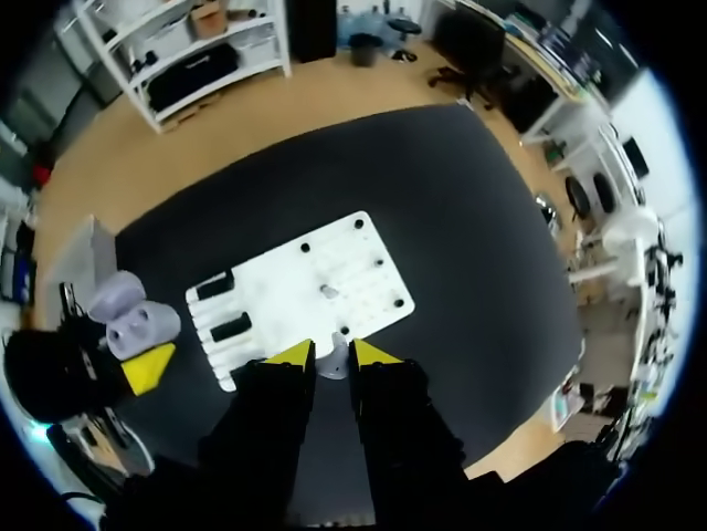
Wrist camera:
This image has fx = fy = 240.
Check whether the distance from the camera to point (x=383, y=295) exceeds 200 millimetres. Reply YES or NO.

YES.

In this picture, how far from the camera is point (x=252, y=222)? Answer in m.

0.329 metres.

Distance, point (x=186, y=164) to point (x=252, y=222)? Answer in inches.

53.4 inches.

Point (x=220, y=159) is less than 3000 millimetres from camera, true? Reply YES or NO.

YES.

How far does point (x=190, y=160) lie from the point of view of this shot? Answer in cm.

120.7 centimetres.

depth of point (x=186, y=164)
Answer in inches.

47.3 inches.

